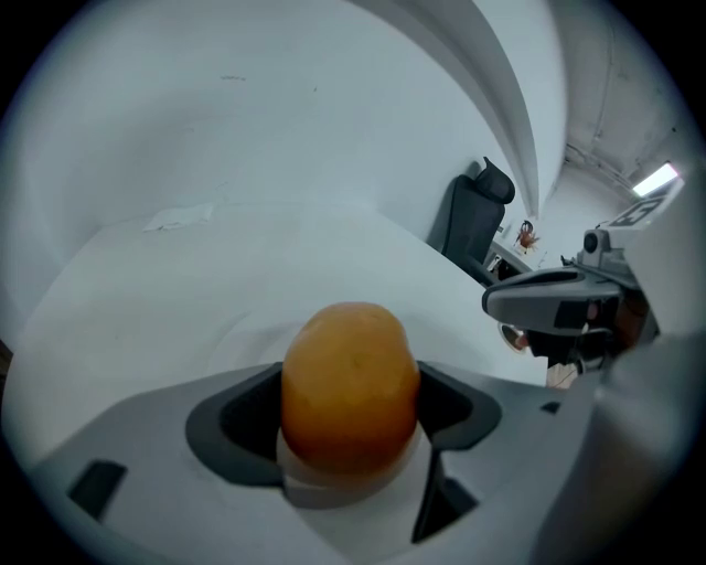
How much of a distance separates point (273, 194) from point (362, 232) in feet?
0.800

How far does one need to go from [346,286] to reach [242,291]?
0.120m

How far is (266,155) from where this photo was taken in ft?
0.969

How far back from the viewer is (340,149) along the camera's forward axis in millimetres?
366

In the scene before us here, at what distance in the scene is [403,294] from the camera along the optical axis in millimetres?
225

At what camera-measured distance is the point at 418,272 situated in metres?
0.285

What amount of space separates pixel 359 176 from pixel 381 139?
0.421 feet

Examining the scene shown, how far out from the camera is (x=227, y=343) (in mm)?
113

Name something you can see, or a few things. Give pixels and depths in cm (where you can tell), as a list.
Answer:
- black chair (473, 215): 75.3 cm
- plate (303, 482)
- food (350, 381): 5.3 cm

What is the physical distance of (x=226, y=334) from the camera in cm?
11.8

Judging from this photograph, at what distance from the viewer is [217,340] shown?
0.366ft

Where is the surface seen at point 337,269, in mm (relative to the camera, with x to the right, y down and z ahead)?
(-22, -18, 229)

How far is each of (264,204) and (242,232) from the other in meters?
0.156

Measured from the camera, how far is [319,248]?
0.848 feet

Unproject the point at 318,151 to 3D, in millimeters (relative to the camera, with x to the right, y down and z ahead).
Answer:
(-85, -325, 346)

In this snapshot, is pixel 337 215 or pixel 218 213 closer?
pixel 218 213

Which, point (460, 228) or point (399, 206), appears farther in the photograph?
point (460, 228)

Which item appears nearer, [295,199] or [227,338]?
[227,338]
